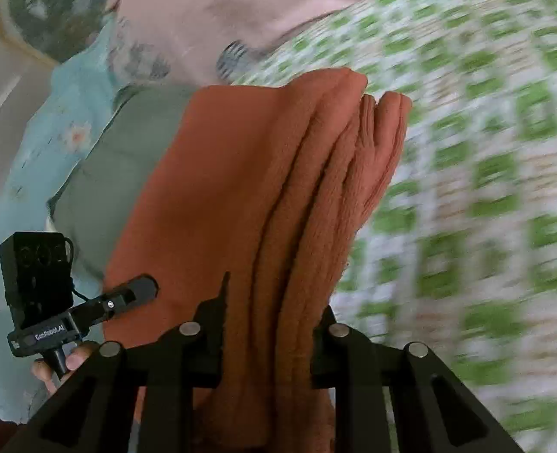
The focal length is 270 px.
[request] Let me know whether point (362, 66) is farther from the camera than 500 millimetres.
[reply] no
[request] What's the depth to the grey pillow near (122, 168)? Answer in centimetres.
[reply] 55.0 centimetres
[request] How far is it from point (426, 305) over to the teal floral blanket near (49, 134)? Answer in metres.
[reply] 0.878 metres
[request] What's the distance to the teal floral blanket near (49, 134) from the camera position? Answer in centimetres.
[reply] 50.8 centimetres
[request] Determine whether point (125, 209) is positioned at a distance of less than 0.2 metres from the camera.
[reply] no
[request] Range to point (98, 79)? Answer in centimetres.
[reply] 57.9 centimetres
